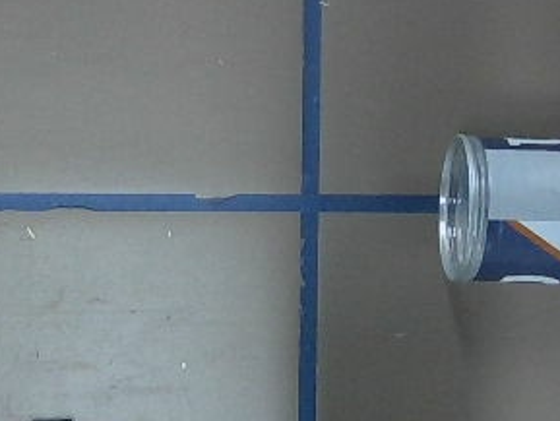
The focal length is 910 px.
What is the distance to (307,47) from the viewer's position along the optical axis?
49.8cm

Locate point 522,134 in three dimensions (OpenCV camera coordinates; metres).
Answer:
(0.134, -0.042, 0.502)

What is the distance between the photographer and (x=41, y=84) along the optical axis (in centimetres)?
49.8

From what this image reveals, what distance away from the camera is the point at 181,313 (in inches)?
19.86

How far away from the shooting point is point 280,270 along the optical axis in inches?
19.83

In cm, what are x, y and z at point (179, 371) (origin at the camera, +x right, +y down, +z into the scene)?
(-5.6, 9.0, 50.6)

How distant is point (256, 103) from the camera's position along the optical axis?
500 mm

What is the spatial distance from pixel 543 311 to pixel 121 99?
26.2 cm

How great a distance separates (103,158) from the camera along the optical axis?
50.0cm

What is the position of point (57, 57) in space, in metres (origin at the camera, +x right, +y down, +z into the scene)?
(-0.122, -0.084, 0.497)

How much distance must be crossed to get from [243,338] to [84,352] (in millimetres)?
89

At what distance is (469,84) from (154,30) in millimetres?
176

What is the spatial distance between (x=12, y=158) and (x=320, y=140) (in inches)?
6.69

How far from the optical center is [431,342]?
0.506 m

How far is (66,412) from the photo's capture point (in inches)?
19.94

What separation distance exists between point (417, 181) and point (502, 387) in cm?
12.5

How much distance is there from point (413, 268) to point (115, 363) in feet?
0.573

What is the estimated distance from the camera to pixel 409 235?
0.504 m
